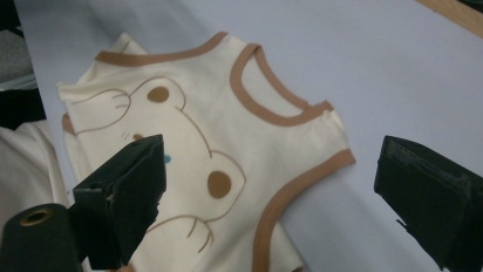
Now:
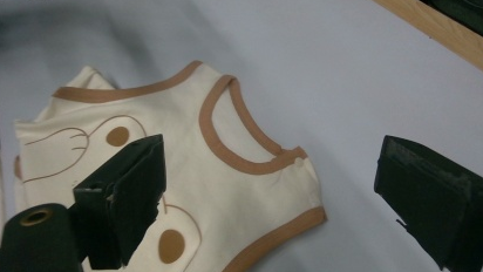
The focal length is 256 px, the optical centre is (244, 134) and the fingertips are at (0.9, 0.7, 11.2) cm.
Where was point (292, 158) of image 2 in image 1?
[320, 111]
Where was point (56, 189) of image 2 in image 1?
[108, 139]
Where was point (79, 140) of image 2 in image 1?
[121, 99]
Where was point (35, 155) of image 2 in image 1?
[82, 112]
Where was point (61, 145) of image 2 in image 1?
[105, 104]
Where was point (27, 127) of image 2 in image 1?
[71, 88]
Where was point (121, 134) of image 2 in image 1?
[161, 92]
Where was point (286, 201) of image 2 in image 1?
[317, 146]
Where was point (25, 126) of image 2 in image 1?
[69, 87]
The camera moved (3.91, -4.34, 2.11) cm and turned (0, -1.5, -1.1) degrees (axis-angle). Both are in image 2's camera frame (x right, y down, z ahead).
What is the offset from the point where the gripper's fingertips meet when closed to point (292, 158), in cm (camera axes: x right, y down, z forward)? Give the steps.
Same point in image 1: (320, 111)
Lens distortion: small
Corrected for the turn = (320, 111) rotated by (0, 1.5, 1.1) degrees = (328, 112)
Disparity in y = 112 - 158 = -46 px
Pixels from centre = 112 - 134 = -22 px
Depth = (focal length * move down - pixels from centre * move ahead) / disparity = (256 * (-4.34) - (-22) * 2.11) / (-46) = (-1111.04 - (-46.42)) / (-46) = -1064.62 / (-46) = 23.1 cm
Right of the camera = (x - centre x) * depth / focal length = (292 - 244) * 23.1 / 256 = 4.3 cm
Down from the camera = (y - centre y) * depth / focal length = (158 - 134) * 23.1 / 256 = 2.2 cm
From the fingertips = (right, down, depth) - fingertips = (4.3, 2.2, 23.1) - (0.9, 0.7, 11.2) = (3.4, 1.5, 11.9) cm
Would closing now pinch that exact spot? no
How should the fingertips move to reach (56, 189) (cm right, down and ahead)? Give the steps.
Same point in image 1: (108, 139)
Lens distortion: small
Corrected for the turn = (108, 139) rotated by (0, 1.5, 1.1) degrees = (116, 136)
Disparity in x = 116 - 56 = 60 px
Pixels from centre = 116 - 244 = -128 px
Depth = (focal length * move right - pixels from centre * move ahead) / disparity = (256 * 3.91 - (-128) * 2.11) / 60 = (1000.96 - (-270.08)) / 60 = 1271.04 / 60 = 21.2 cm
Right of the camera = (x - centre x) * depth / focal length = (56 - 244) * 21.2 / 256 = -15.6 cm
Down from the camera = (y - centre y) * depth / focal length = (189 - 134) * 21.2 / 256 = 4.6 cm
From the fingertips = (right, down, depth) - fingertips = (-15.6, 4.6, 21.2) - (0.9, 0.7, 11.2) = (-16.5, 3.9, 10.0) cm
Would closing now pinch that exact spot? no
